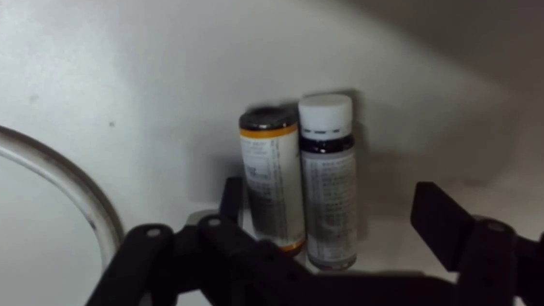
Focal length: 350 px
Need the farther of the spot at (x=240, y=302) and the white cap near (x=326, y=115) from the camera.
the white cap near (x=326, y=115)
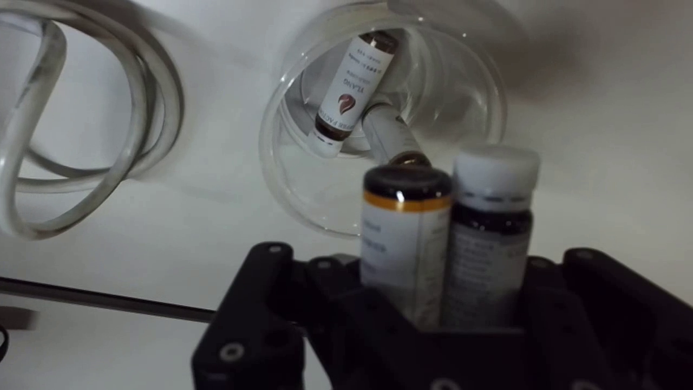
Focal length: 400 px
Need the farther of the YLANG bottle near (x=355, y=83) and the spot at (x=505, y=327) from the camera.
the YLANG bottle near (x=355, y=83)
